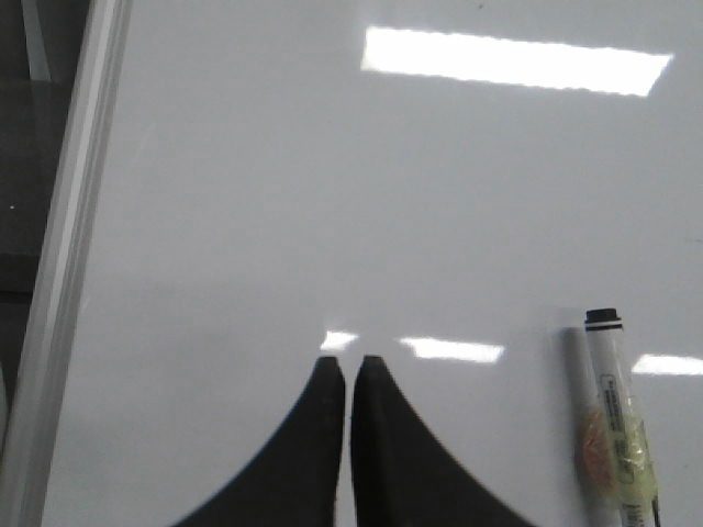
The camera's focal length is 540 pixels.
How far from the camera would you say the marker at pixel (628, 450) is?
Maybe 22.9 centimeters.

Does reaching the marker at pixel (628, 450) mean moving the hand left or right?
Right, no doubt.

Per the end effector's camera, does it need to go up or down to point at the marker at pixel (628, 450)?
Shift down, then it points at the marker at pixel (628, 450).

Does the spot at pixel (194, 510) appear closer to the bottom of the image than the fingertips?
Yes.

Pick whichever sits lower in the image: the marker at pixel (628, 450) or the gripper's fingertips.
The marker at pixel (628, 450) is lower in the image.

